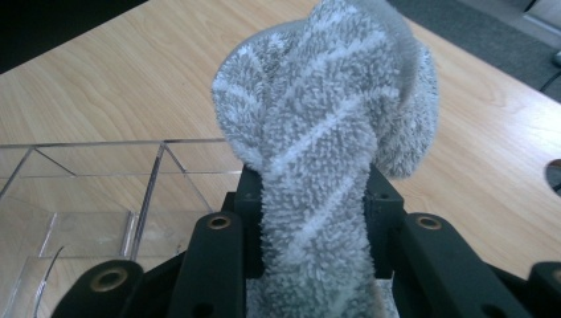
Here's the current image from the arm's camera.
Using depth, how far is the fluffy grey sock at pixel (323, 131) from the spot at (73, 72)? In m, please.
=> roughly 0.417 meters
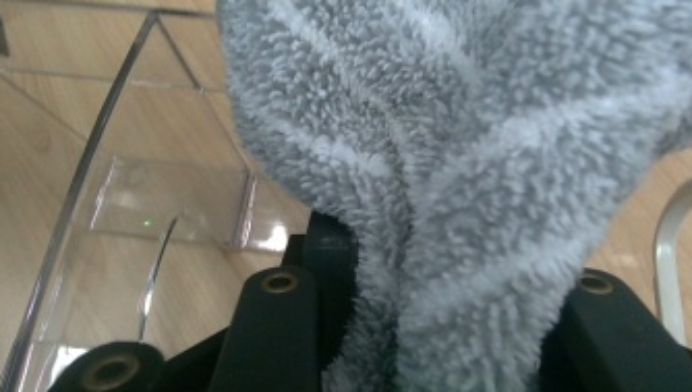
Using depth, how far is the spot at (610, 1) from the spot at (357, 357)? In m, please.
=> roughly 0.069 meters
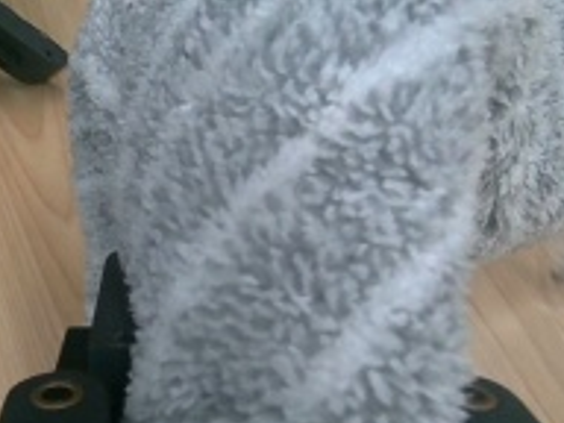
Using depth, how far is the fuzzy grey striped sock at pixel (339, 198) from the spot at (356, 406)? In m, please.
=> roughly 0.022 meters
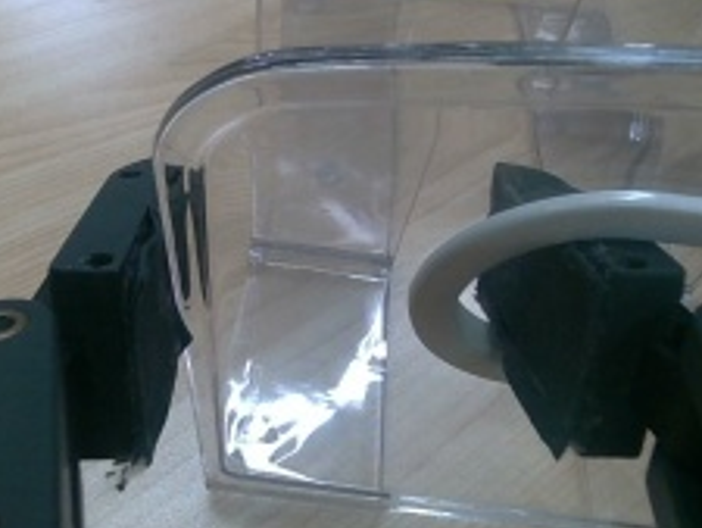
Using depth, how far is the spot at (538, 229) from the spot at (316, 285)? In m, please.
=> roughly 0.134 meters
